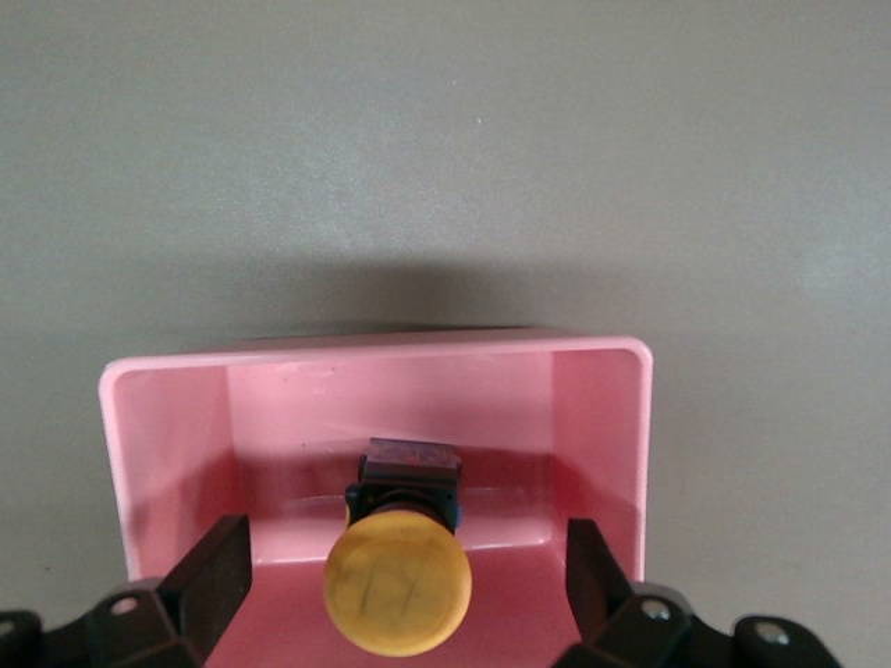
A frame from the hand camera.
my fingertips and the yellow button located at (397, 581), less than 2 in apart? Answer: yes
